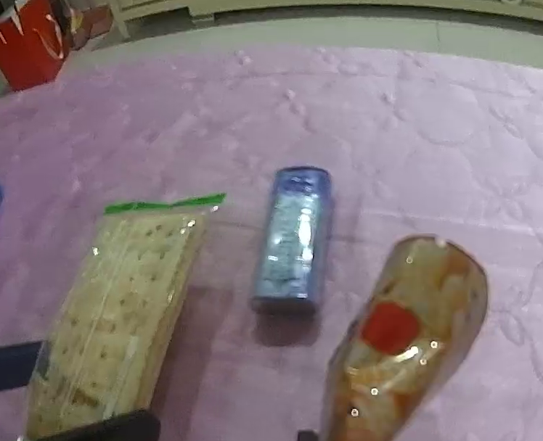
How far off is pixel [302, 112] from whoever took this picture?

~30.5 centimetres.

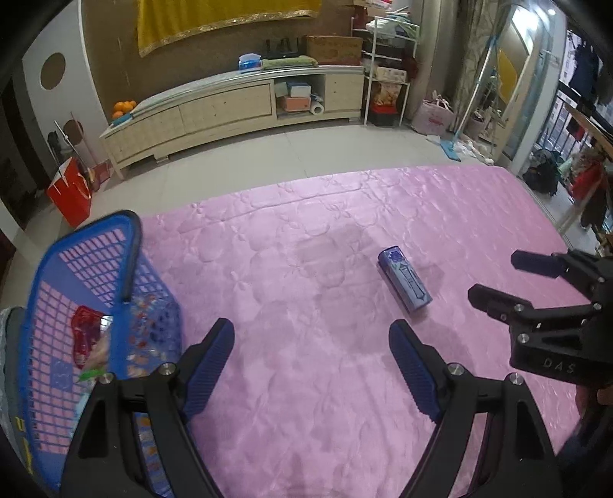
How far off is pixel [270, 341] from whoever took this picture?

~22.7 centimetres.

